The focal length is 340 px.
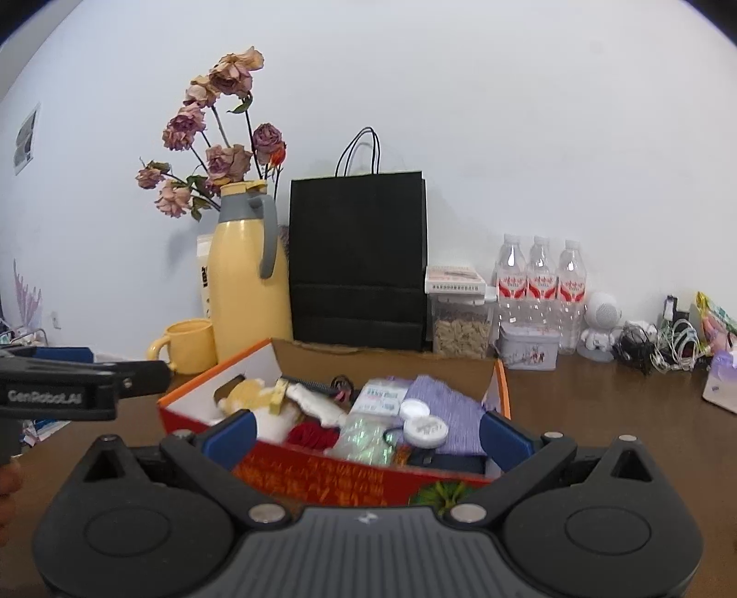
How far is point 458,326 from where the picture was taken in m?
0.566

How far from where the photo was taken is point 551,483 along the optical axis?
70 millimetres

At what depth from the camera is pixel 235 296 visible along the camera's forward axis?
0.503 m

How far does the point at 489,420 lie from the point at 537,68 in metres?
0.754

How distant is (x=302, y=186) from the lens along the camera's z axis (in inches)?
23.25

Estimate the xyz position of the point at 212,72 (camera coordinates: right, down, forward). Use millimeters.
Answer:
(-226, -373, 347)

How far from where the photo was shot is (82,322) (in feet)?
3.380

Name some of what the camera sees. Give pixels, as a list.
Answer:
- glittery clear bag [365, 436]

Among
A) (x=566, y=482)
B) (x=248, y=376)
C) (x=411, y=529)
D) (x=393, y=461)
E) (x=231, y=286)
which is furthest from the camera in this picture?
(x=231, y=286)

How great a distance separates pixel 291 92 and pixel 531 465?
0.837 meters

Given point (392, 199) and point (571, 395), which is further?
point (392, 199)

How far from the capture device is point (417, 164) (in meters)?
0.625

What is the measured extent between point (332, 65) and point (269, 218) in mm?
460

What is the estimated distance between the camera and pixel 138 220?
82.5cm

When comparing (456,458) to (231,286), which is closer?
(456,458)

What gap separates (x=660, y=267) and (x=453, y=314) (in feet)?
1.683

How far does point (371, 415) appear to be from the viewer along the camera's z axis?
13.37 inches

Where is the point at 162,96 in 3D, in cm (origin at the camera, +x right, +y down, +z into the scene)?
(-61.4, -70.1, 69.6)
